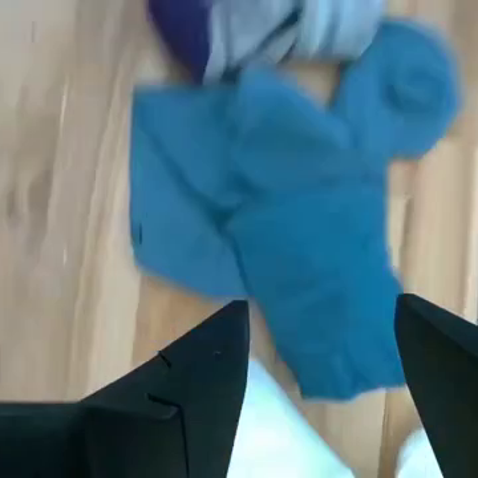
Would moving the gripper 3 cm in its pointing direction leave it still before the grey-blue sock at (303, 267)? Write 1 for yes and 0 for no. 1
